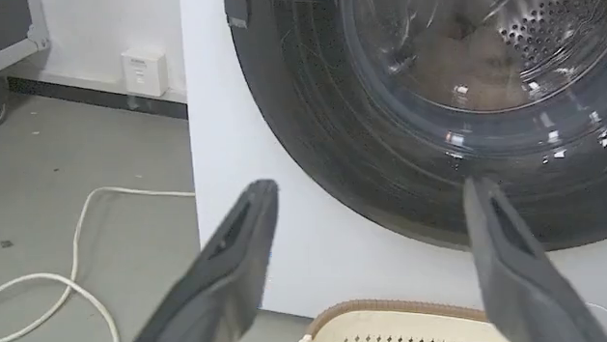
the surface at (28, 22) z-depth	1153 mm
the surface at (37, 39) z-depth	1184 mm
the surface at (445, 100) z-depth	502 mm
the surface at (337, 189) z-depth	504 mm
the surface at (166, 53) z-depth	1161 mm
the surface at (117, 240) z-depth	861 mm
